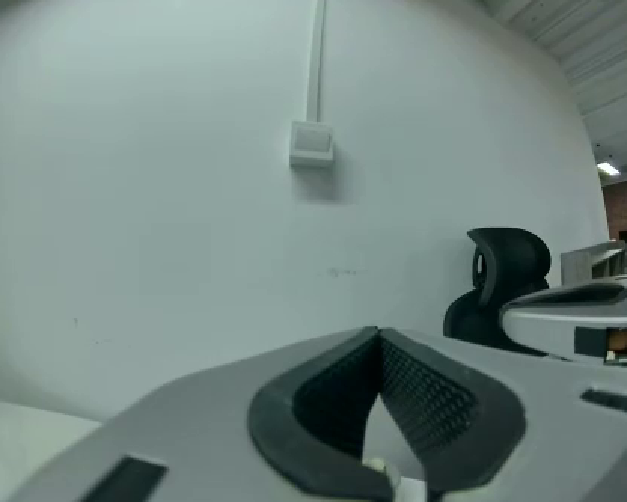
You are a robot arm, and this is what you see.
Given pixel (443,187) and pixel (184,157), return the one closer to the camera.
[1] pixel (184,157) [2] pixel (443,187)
[1] pixel (184,157)
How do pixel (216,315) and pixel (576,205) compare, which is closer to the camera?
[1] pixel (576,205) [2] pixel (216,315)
[2] pixel (216,315)
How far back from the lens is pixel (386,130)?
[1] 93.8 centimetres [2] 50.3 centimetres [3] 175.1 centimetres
[2] 50.3 centimetres
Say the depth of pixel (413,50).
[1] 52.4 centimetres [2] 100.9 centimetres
[1] 52.4 centimetres
